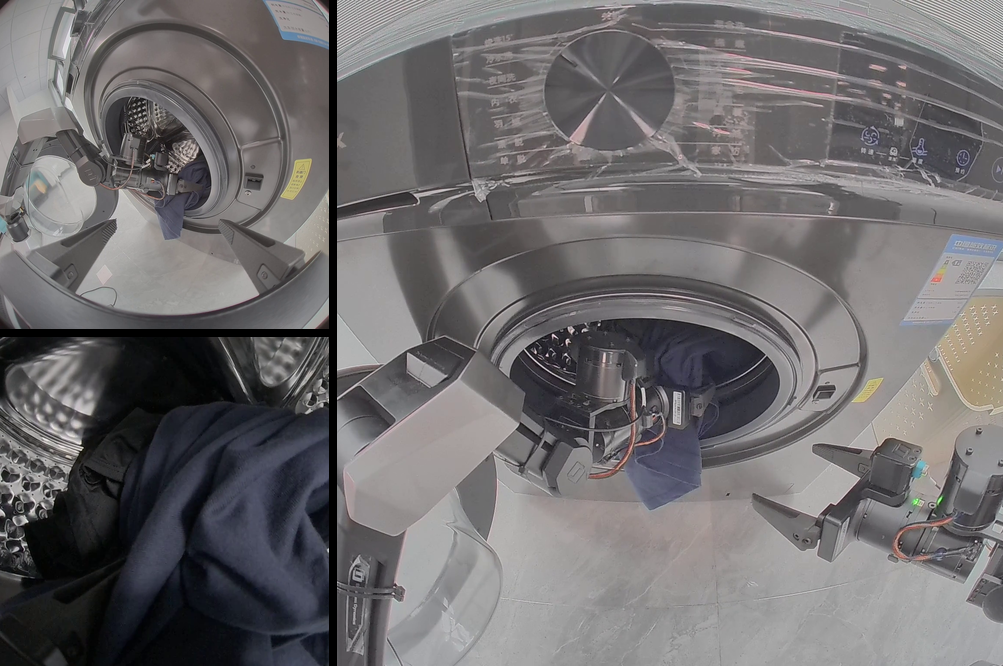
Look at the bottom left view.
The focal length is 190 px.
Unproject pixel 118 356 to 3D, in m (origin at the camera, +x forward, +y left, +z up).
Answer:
(0.187, 0.066, 0.158)

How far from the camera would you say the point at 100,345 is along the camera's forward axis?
0.568 ft

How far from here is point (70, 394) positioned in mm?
223

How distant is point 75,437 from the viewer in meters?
0.270

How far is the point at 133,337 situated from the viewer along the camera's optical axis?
16.8cm

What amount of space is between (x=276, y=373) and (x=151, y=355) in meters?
0.174

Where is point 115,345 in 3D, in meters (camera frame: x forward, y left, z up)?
(0.175, 0.069, 0.165)

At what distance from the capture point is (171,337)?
0.162 metres

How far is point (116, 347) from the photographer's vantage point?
6.98 inches

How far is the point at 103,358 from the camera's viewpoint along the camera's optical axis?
0.615 feet

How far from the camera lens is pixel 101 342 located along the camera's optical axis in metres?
0.170

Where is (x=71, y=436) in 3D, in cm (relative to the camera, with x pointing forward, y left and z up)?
(27.0, 14.0, 8.6)

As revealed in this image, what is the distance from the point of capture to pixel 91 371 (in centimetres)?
20.0
